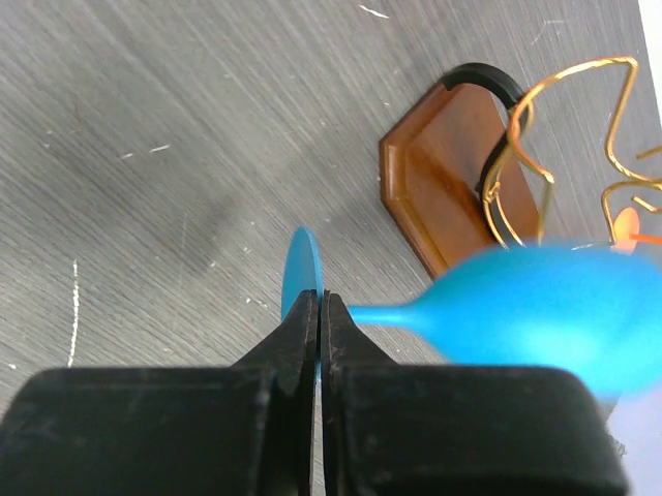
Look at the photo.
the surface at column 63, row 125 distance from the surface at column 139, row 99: 3.9 cm.
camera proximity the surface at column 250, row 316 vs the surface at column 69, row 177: The surface at column 69, row 177.
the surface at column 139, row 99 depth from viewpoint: 21.5 cm.
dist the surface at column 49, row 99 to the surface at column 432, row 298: 20.6 cm.
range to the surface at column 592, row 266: 18.2 cm.
